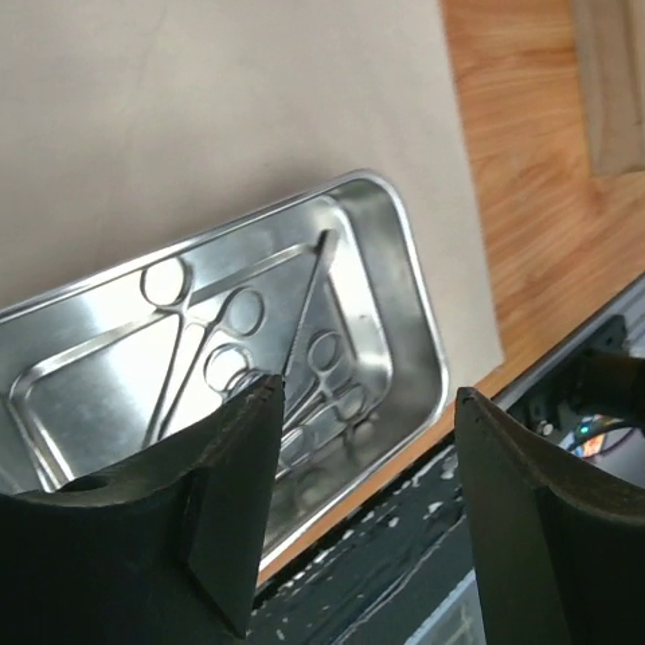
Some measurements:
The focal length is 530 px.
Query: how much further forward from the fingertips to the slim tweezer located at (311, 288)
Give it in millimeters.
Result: 133 millimeters.
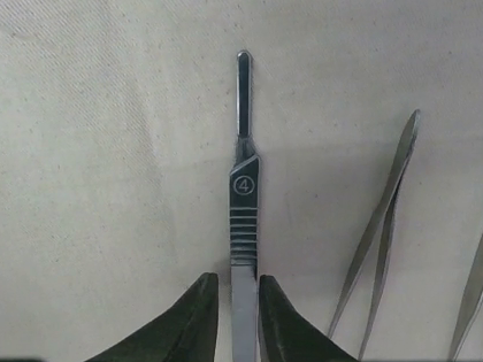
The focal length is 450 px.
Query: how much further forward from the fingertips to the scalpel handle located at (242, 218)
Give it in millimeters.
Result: 10 millimeters.
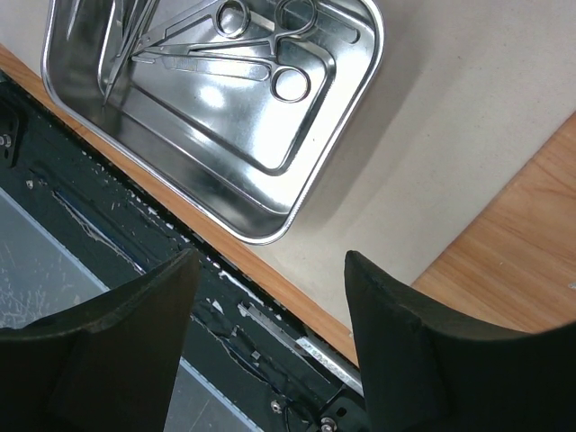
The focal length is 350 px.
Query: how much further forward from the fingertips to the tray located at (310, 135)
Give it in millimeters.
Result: 117 millimeters.
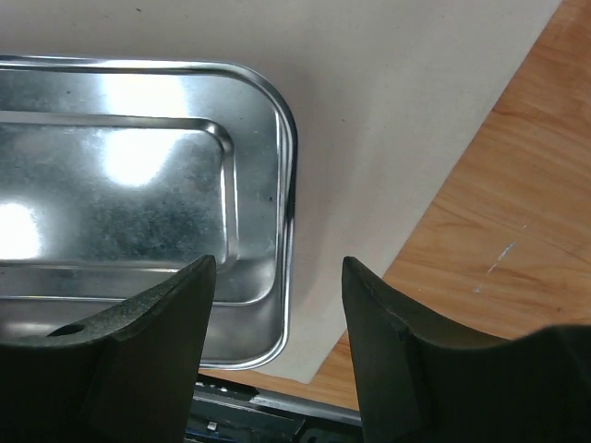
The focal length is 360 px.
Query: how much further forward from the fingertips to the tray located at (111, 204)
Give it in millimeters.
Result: 53 millimeters.
